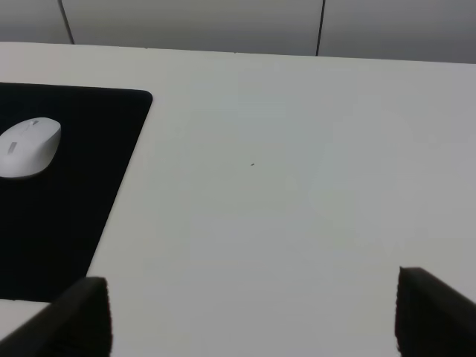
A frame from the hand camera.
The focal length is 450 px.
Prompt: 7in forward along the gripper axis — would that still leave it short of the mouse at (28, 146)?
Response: yes

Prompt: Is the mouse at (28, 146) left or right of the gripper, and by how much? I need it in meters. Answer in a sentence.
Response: The lateral shift required before the jaws line up with the mouse at (28, 146) is 0.219m left.

